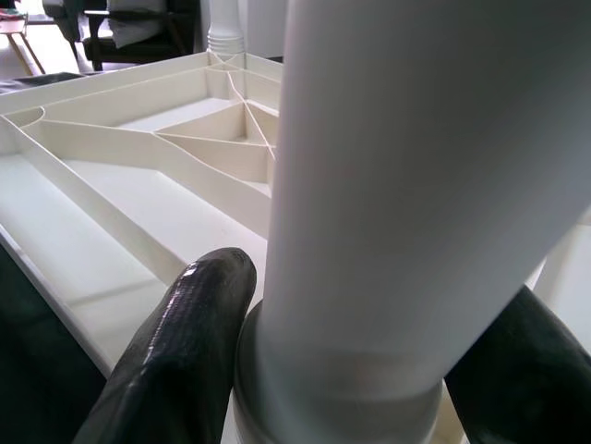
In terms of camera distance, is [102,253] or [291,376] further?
[102,253]

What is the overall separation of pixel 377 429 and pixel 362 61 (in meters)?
0.057

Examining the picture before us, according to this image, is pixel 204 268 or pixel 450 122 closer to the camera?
pixel 450 122

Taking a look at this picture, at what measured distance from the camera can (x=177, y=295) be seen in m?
0.066

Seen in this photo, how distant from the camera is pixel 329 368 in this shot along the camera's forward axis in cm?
5.9

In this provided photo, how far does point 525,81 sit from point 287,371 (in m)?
0.054

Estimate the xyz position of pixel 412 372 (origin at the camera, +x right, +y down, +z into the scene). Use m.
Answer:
(0.019, 0.025, 0.060)

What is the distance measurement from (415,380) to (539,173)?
37 mm

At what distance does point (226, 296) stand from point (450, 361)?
4.0 cm

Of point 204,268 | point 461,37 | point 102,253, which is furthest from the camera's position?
point 102,253

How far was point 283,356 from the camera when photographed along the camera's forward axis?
0.204 feet

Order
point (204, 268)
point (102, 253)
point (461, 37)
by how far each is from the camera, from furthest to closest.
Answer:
1. point (102, 253)
2. point (204, 268)
3. point (461, 37)

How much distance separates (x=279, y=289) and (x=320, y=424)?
2.4cm

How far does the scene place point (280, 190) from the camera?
5.7 cm

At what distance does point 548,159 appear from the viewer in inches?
1.88

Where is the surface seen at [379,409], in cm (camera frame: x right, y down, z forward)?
(1.4, 3.2, 6.2)

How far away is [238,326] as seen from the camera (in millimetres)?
70

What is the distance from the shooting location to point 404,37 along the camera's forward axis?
0.144 ft

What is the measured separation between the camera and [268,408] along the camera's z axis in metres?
0.065

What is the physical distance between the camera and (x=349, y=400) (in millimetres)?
61

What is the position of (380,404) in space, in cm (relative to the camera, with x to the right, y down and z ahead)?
(1.4, 3.1, 6.1)
